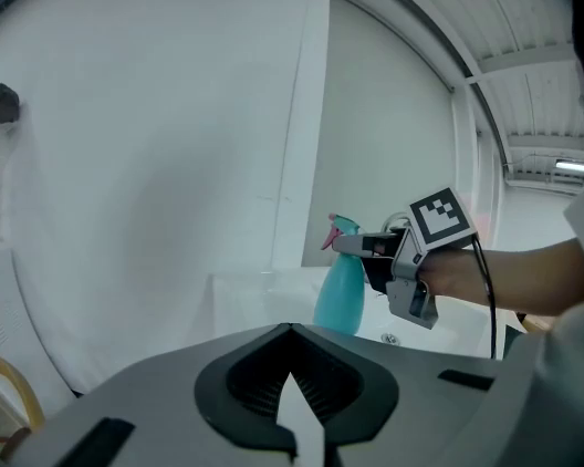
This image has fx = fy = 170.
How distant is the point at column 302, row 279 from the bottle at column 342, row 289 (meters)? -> approx 0.228 m
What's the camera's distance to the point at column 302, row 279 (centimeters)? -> I'd say 47.0 cm.
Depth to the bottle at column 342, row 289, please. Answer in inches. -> I'd estimate 9.9 in.
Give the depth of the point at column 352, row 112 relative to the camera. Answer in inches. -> The camera is 25.5 in from the point at column 352, row 112.
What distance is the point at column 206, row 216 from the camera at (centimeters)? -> Approximately 38.4 cm.
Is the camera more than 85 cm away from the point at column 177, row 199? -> no
